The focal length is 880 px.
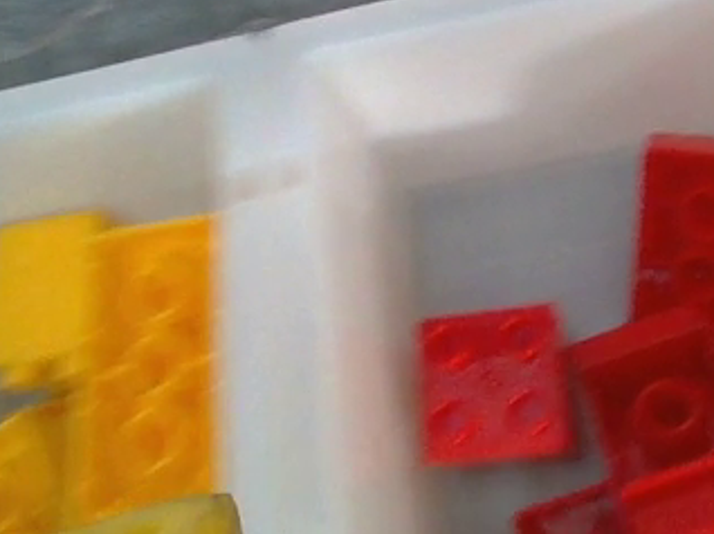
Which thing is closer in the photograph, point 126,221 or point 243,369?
point 243,369

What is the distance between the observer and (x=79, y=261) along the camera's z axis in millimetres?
238

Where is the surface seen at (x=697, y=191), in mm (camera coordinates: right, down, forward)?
(82, -18, 202)

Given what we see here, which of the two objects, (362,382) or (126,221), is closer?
(362,382)

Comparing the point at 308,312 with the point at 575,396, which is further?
the point at 575,396

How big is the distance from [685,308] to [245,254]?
95 mm

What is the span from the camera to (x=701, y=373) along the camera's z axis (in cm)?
18.3

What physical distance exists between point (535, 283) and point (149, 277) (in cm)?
9.7

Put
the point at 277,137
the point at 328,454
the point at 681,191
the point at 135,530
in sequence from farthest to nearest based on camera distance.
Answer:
the point at 681,191 > the point at 277,137 > the point at 328,454 > the point at 135,530

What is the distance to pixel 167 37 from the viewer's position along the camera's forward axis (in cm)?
30.0

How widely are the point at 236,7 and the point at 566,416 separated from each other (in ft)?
0.591

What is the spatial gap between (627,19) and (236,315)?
0.097 meters

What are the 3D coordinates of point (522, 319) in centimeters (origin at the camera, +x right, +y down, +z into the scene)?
(3.6, 1.1, 18.9)

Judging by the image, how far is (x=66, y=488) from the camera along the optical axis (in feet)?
0.718

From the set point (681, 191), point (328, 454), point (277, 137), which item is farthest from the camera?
point (681, 191)

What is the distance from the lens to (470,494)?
0.735ft

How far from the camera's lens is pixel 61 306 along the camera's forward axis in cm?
23.6

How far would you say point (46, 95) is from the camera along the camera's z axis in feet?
0.664

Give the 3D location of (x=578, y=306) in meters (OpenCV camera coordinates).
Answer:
(0.058, 0.010, 0.227)

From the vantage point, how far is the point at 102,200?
233mm

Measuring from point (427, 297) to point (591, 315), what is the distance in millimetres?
45

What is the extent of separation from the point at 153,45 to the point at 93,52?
0.022 m

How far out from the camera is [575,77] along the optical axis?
0.192m
